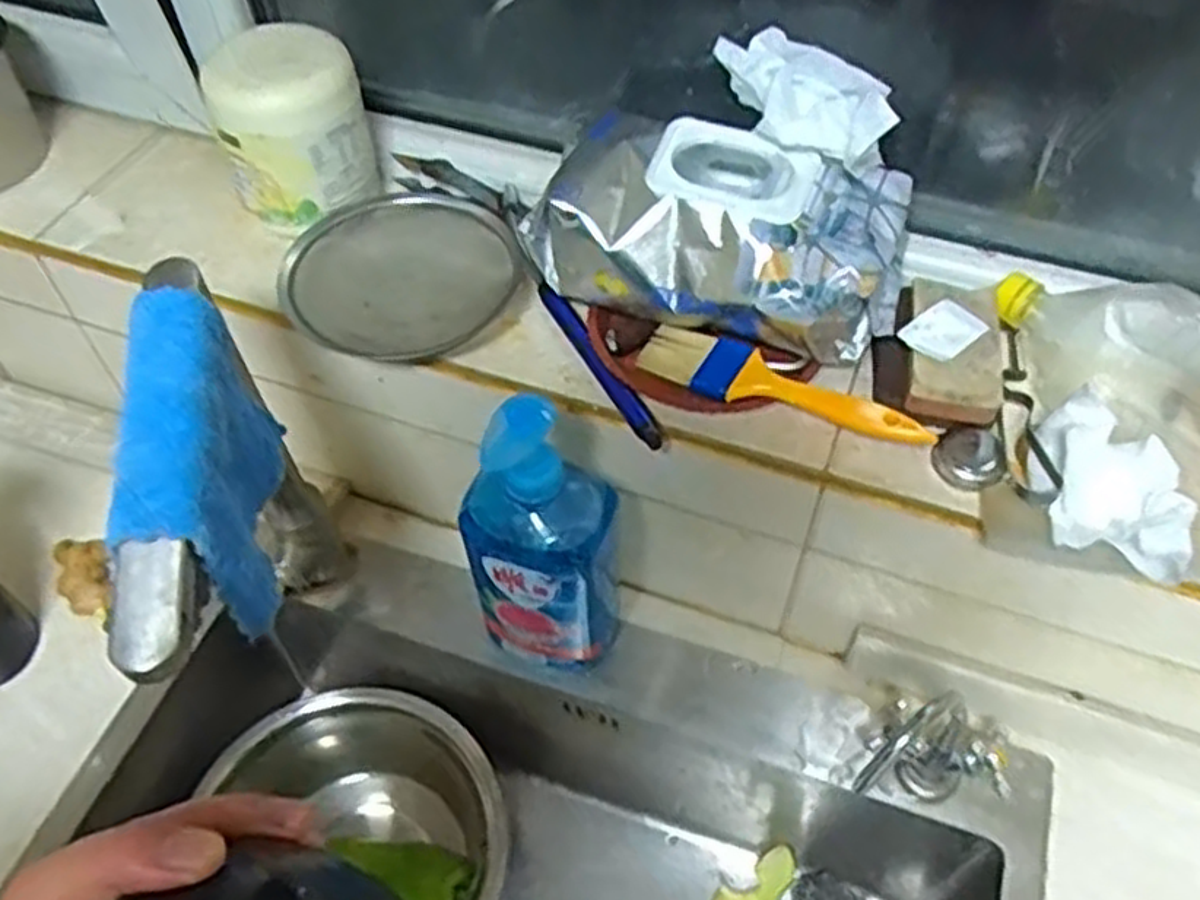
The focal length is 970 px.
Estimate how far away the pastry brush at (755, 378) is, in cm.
59.9
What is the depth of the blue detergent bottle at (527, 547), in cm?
63.9
